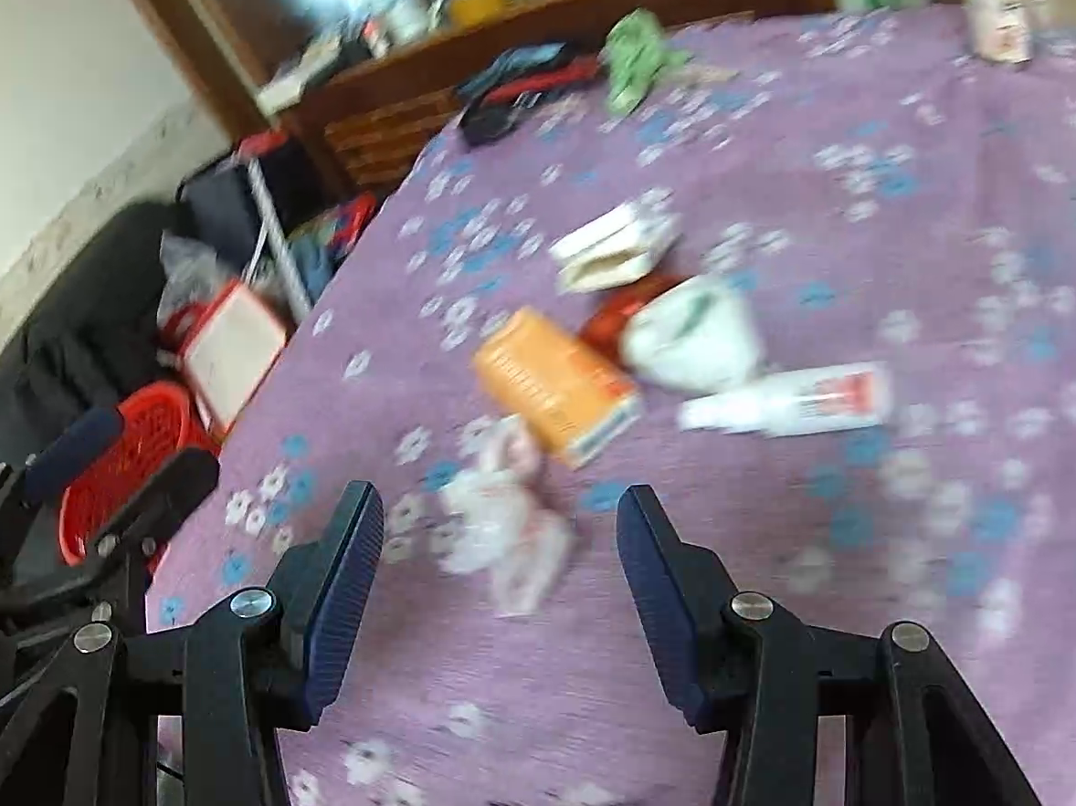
[INFO] object width the orange box located at (576, 402): 5cm
[INFO] more distant of the bottle located at (829, 397) / the orange box located at (576, 402): the orange box
